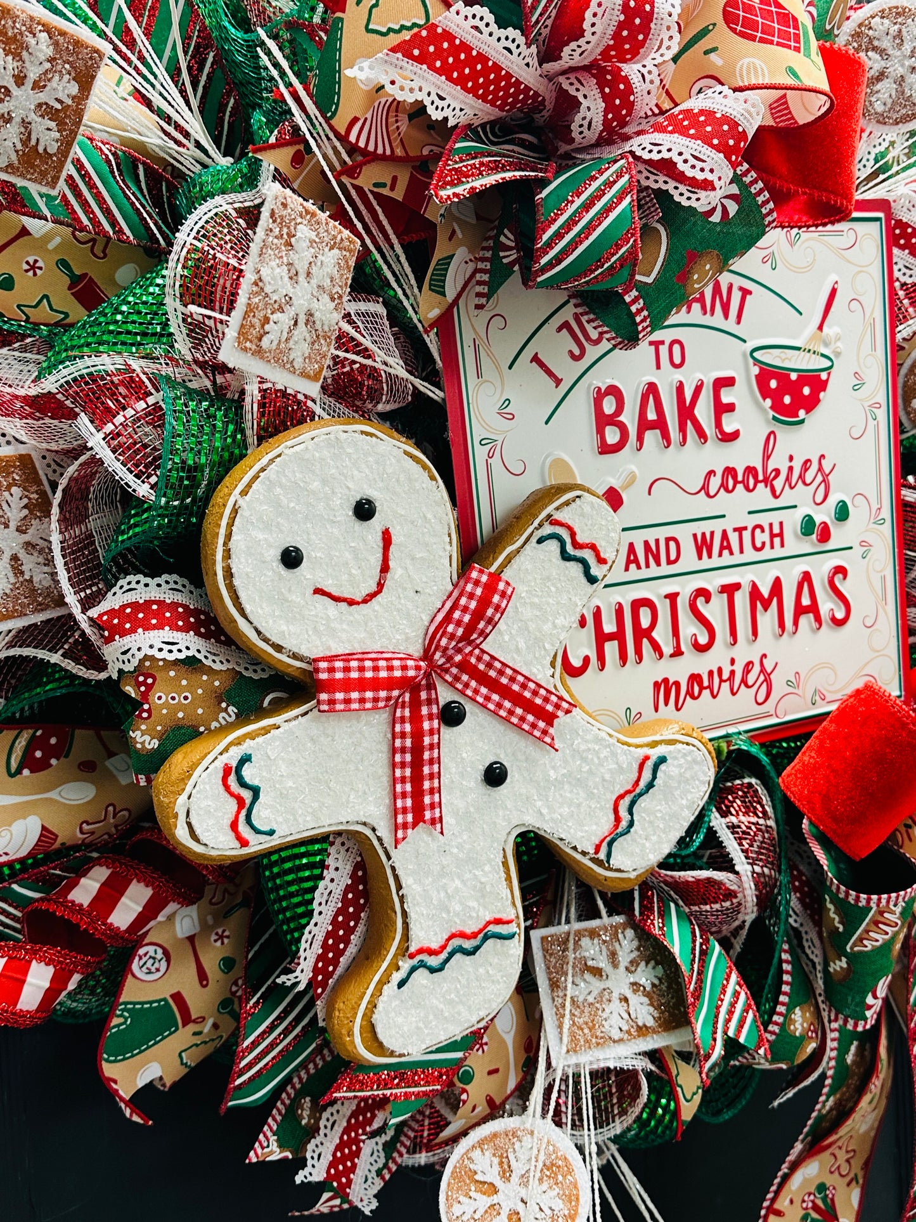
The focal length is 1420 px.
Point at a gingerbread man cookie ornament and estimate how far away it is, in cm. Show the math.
Position in the image: (418, 719)
Edge pixels: (325, 420), (506, 997)
Span in the image = √((506 − 325)² + (997 − 420)²) = 605 px
Real span ≈ 31.0 cm
Distance = focal length × real span ÷ span in the image = 1420 × 31.0 ÷ 605 = 72.8 cm
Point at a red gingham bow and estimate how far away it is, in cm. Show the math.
Position in the image: (421, 692)
Edge pixels: (395, 843), (512, 585)
Span in the image = √((512 − 395)² + (843 − 585)²) = 283 px
Real span ≈ 14.5 cm
Distance = focal length × real span ÷ span in the image = 1420 × 14.5 ÷ 283 = 72.8 cm
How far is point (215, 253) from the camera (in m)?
0.691
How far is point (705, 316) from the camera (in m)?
0.834
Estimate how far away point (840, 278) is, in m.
0.890
